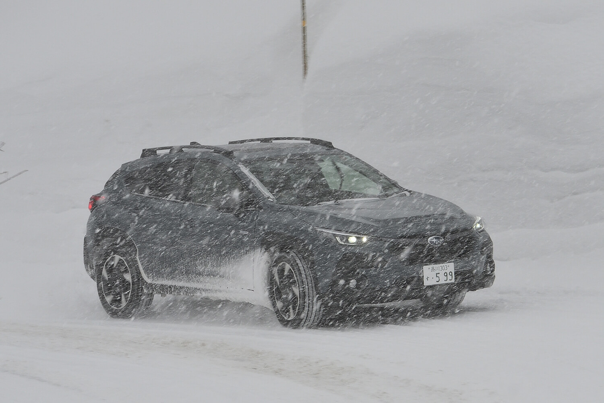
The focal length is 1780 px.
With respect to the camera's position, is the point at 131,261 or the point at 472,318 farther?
the point at 131,261

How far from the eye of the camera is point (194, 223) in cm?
1644

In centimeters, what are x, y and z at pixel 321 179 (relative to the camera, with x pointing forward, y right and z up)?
(1652, 19, 20)

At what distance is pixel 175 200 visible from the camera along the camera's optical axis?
17234mm

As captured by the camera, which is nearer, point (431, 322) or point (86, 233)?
point (431, 322)

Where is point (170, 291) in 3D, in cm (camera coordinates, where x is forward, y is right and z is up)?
(1725, -127, -87)

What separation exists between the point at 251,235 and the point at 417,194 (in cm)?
214

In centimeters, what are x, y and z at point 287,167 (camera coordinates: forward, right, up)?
(1659, -13, 32)

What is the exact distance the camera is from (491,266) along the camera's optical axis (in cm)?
1562

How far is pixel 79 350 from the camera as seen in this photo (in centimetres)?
1400

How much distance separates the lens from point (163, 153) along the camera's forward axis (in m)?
18.6

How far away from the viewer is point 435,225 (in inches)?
586

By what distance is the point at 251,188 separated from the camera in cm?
1584

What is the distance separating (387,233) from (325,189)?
73.1 inches

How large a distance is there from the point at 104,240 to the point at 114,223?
231 millimetres

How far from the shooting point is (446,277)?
48.4 feet

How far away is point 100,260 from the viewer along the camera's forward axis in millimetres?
18547

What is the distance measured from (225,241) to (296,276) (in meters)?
1.57

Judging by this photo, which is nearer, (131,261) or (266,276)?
(266,276)

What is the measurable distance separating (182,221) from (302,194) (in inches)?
60.0

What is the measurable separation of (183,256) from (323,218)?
263 centimetres
